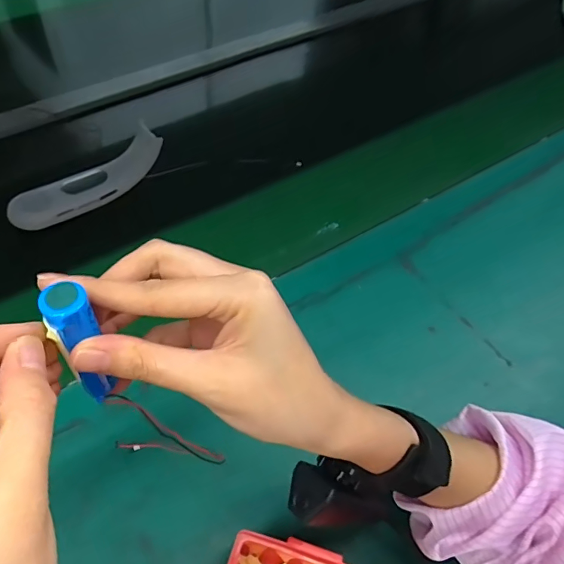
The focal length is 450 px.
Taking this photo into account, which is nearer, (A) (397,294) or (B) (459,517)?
(B) (459,517)

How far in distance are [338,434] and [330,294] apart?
1.018 ft

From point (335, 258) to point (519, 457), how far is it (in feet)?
0.931

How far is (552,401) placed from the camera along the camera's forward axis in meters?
0.505

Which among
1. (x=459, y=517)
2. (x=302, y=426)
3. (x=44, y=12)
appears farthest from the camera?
(x=44, y=12)

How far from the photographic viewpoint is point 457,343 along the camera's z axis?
0.503 metres

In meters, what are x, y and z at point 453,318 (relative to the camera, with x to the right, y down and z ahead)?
(0.186, 0.043, 0.524)

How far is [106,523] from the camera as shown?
33.8cm

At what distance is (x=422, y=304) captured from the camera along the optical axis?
0.523 meters

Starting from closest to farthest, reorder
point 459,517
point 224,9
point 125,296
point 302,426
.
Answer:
point 125,296 → point 302,426 → point 459,517 → point 224,9

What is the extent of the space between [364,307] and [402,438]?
27.6cm

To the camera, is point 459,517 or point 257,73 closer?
point 459,517

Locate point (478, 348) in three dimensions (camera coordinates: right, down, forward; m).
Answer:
(0.207, 0.073, 0.506)

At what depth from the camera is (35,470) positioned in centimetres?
14.1

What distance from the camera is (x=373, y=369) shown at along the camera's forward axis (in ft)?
1.606

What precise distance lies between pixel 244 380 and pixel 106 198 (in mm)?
446

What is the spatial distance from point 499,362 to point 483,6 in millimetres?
1191

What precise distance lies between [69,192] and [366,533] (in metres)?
0.495

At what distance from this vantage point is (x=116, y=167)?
1.870ft

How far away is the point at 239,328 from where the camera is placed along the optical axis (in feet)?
0.632

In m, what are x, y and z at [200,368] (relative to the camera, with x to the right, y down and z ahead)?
(-0.035, 0.038, 0.190)

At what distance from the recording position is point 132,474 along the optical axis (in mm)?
358
